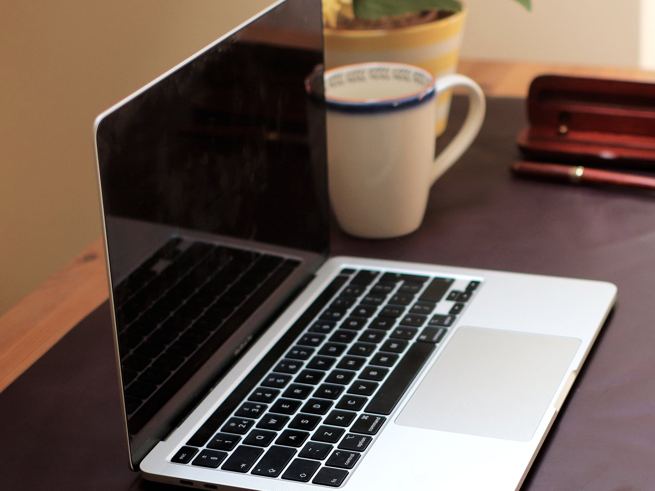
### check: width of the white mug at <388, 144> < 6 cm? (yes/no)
No.

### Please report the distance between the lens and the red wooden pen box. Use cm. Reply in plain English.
The depth is 111.7 cm.

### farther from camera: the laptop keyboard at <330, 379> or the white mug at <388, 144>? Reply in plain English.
The white mug is deeper.

